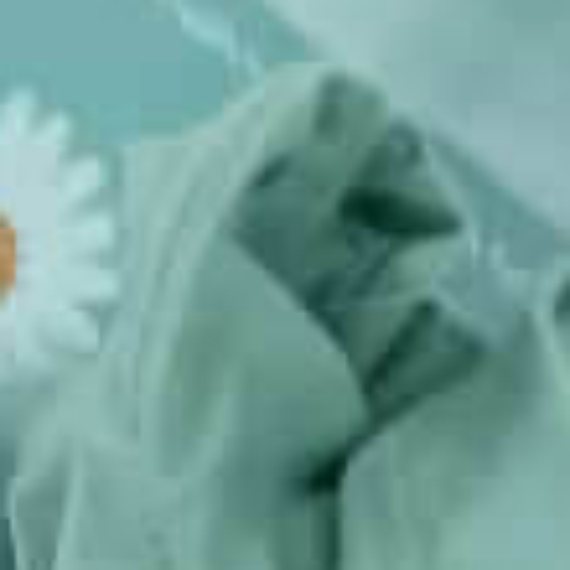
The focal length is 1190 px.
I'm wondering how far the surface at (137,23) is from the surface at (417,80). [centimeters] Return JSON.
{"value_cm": 10}

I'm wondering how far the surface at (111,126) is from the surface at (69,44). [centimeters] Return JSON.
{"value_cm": 3}

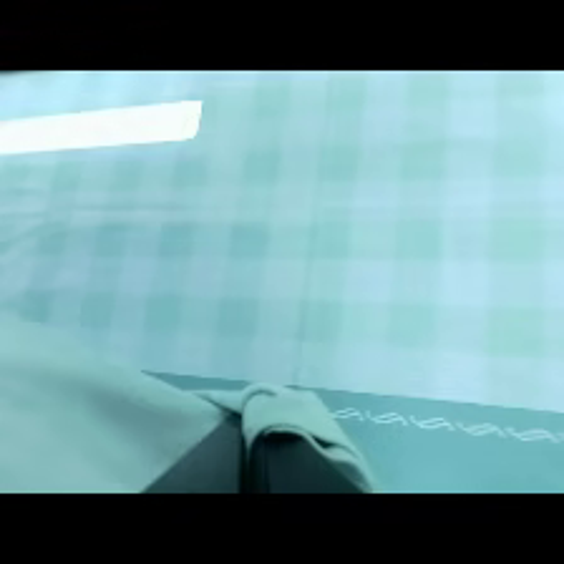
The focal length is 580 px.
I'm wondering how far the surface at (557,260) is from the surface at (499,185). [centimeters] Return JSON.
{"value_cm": 8}

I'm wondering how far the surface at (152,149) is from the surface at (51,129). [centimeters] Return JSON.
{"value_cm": 15}

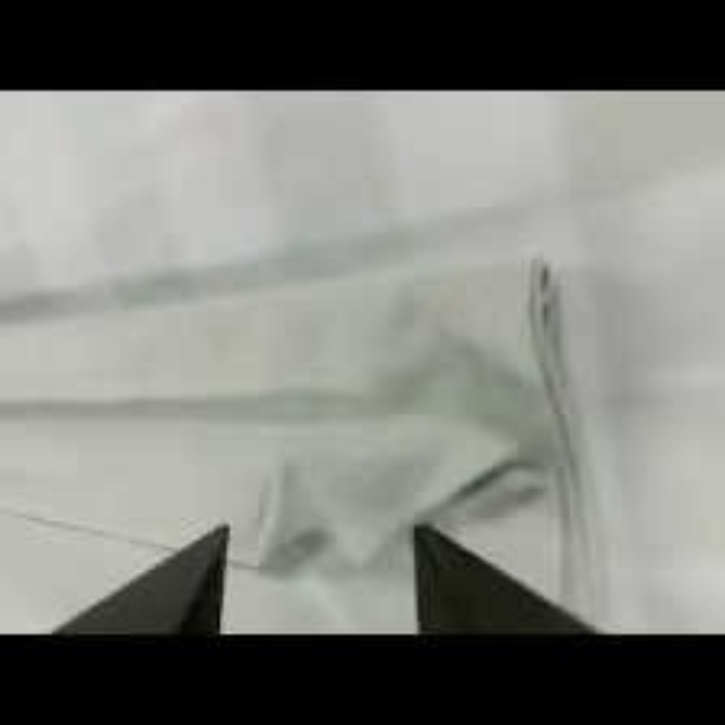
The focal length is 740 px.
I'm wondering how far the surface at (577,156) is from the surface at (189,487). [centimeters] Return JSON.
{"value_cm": 18}

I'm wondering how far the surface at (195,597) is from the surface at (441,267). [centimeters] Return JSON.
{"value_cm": 10}

